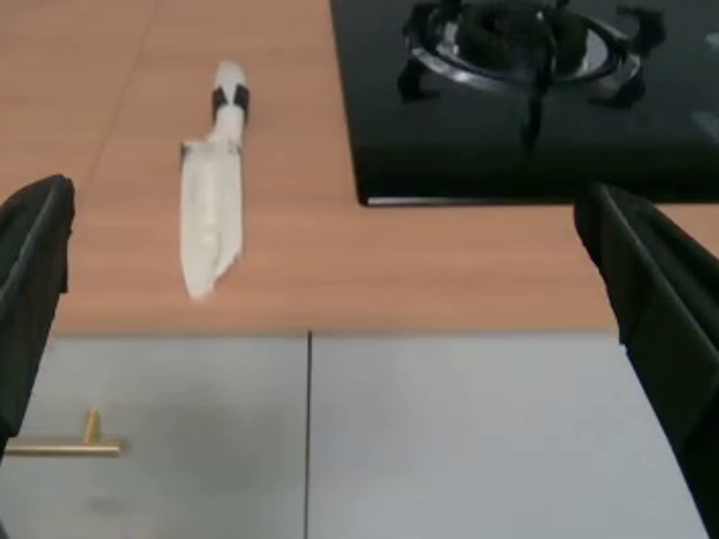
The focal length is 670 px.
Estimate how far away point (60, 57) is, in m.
0.614
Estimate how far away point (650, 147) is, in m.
0.508
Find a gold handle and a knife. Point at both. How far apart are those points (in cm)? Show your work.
Gold handle: pixel (90, 446), depth: about 51.0 cm
Knife: pixel (212, 155), depth: about 47.8 cm
Difference in the image plane: about 24.1 cm
Depth difference = 51.0 - 47.8 = 3.2 cm
Total distance = sqrt(difference in the image plane^2 + depth difference^2) = sqrt(24.1^2 + 3.2^2) = 24.3 cm
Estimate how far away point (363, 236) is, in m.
0.435
